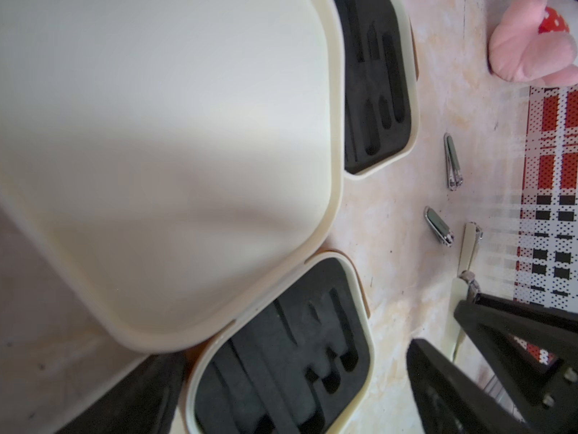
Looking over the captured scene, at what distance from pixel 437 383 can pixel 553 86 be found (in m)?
0.426

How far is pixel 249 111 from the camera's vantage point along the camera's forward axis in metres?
0.094

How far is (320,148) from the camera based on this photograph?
0.424ft

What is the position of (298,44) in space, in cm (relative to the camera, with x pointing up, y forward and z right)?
(7.2, 10.7, 0.4)

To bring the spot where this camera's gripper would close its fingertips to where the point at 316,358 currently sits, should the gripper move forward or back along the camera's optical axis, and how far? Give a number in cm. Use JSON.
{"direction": "forward", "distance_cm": 4.2}

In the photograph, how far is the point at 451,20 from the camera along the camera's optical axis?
0.240 m

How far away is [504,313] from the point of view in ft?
0.553

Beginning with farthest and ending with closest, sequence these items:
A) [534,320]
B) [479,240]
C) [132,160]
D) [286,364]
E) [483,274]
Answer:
[483,274]
[479,240]
[534,320]
[286,364]
[132,160]

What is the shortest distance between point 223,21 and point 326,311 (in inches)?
5.29

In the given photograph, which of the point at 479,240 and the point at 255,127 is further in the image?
the point at 479,240

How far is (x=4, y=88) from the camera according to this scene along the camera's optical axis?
66 millimetres

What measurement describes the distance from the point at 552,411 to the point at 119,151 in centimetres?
25.5

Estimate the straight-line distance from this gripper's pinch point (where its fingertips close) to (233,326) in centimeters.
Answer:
2.8

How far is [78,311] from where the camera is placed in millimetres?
86

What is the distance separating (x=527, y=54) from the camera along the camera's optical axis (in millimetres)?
271

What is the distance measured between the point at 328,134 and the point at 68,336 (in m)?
0.134

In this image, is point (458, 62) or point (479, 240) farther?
point (479, 240)

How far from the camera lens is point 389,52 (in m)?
0.162

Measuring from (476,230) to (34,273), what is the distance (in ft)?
1.237

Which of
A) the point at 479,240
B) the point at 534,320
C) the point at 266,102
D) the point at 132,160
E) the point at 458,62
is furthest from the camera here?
the point at 479,240

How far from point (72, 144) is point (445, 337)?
36.1cm

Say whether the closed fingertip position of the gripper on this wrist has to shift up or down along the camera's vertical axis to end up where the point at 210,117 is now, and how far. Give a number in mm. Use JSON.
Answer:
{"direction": "up", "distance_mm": 82}

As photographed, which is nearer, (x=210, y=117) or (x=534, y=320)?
(x=210, y=117)

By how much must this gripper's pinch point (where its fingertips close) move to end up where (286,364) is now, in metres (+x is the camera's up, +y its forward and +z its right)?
(-0.020, 0.028, -0.003)

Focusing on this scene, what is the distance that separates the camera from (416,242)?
0.226 m

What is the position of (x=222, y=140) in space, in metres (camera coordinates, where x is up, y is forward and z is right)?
(0.026, 0.090, -0.024)

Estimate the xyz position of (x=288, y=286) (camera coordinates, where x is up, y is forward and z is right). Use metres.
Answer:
(-0.032, 0.121, 0.000)
